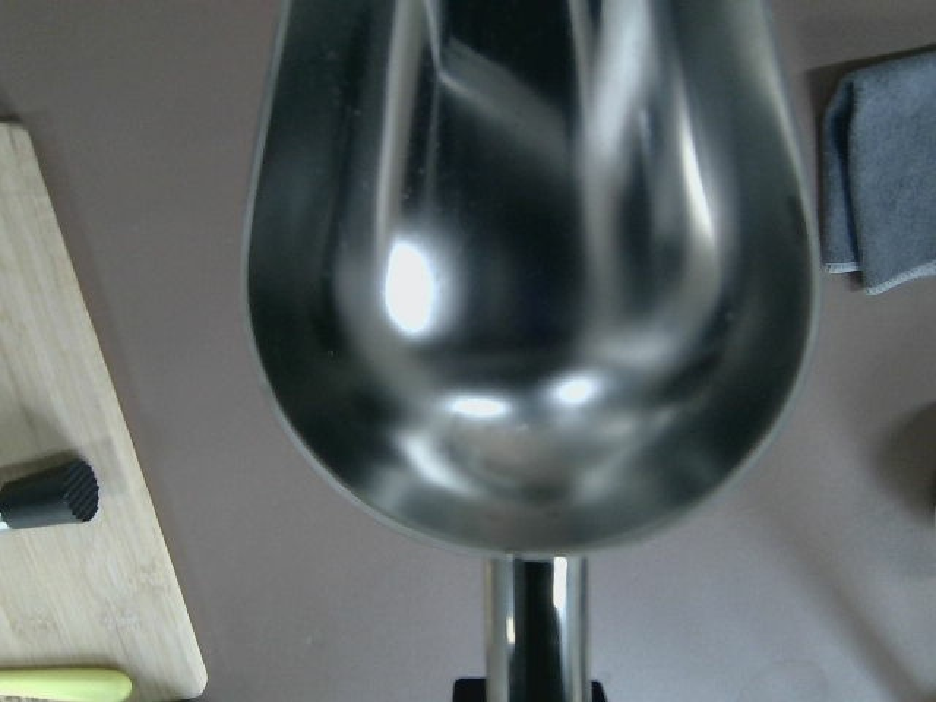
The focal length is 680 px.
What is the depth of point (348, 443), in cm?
13.3
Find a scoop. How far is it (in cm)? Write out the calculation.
Pixel: (525, 265)
Opposite edges: (258, 351), (805, 351)
Span in the image = 805 - 258 = 547 px
True span ≈ 11.1 cm
Distance = focal length · true span / span in the image = 680 · 11.1 / 547 = 13.8 cm
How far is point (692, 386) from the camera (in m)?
0.137
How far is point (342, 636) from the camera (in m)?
0.418
